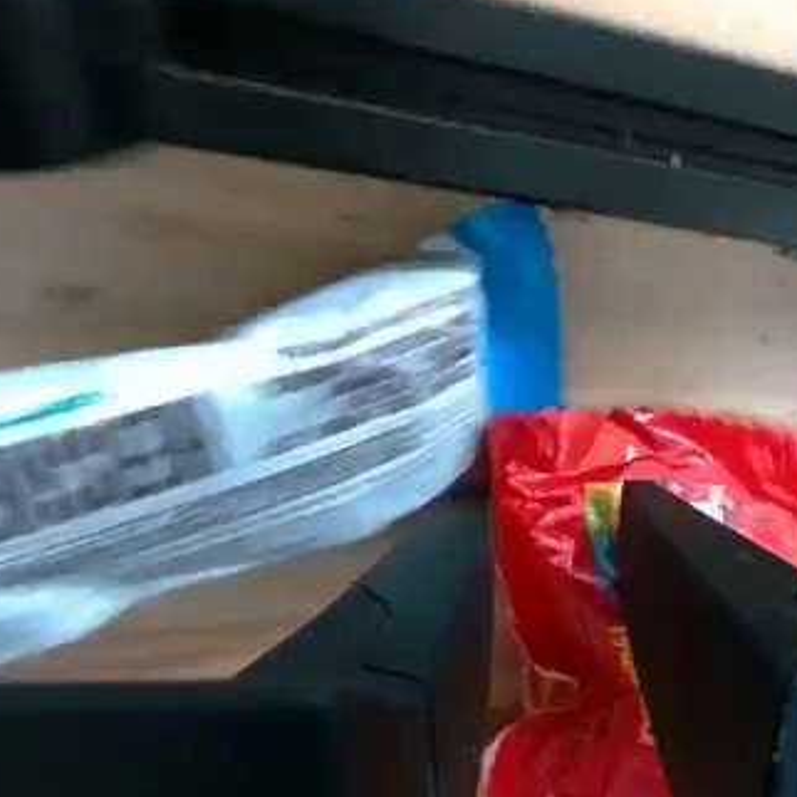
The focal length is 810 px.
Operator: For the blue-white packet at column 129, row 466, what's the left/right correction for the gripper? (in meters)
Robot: left 0.047
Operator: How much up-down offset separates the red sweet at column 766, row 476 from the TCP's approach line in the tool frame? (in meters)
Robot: up 0.003
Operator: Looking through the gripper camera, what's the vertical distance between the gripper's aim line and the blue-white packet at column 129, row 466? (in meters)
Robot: up 0.019
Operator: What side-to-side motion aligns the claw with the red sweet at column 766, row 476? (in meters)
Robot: right 0.028
